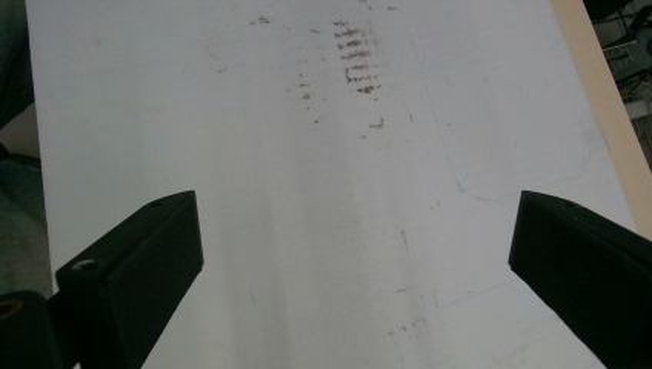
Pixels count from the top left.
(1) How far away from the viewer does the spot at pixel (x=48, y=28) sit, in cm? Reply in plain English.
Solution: The z-distance from the camera to the spot at pixel (x=48, y=28) is 23.0 centimetres.
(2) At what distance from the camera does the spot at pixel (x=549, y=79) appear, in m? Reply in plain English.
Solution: Looking through the camera, the spot at pixel (x=549, y=79) is about 0.356 metres away.
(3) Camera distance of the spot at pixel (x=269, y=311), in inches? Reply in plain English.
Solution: The spot at pixel (x=269, y=311) appears at a camera distance of 9.0 inches.
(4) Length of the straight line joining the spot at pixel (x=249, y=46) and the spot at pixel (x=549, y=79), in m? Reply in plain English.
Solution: The direct distance between the spot at pixel (x=249, y=46) and the spot at pixel (x=549, y=79) works out to 0.314 metres.
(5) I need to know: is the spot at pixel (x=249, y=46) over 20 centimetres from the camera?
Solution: yes
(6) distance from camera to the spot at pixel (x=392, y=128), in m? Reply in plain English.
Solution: Relative to the camera, the spot at pixel (x=392, y=128) sits at a depth of 0.288 metres.
